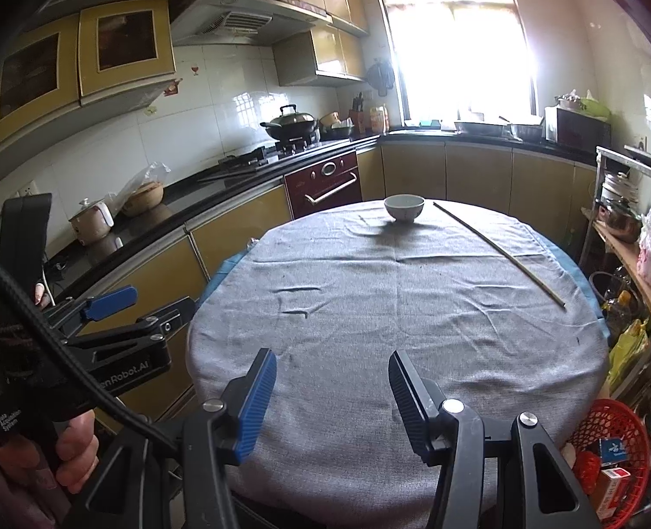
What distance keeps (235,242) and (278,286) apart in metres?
0.351

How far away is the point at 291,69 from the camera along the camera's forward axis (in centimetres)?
140.7

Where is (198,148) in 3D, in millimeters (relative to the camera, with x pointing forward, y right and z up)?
(1163, -647, 601)

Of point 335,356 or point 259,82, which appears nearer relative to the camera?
point 335,356

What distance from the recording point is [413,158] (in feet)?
5.070

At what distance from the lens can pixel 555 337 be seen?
0.286m

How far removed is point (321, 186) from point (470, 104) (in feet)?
5.137

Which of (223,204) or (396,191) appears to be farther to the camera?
(396,191)

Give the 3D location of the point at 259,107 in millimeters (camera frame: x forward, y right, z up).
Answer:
(1434, -411, 996)

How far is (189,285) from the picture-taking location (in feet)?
2.264

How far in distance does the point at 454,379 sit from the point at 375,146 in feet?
5.118

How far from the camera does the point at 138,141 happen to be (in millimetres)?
886

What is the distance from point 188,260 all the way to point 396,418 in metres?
0.652

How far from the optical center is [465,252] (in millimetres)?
534

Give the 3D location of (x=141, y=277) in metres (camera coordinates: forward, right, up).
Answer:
(0.559, -0.467, -0.024)

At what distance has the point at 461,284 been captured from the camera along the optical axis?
0.445 meters

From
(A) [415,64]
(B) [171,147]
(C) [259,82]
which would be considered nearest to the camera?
(B) [171,147]

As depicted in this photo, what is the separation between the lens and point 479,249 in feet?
1.762

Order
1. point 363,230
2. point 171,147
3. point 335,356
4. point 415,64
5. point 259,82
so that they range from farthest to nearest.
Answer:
point 415,64 > point 259,82 > point 171,147 > point 363,230 > point 335,356

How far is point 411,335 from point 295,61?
176.7 cm

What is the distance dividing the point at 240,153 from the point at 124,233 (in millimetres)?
963

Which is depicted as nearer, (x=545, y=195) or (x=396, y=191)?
(x=545, y=195)

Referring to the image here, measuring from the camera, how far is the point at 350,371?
33.3 cm
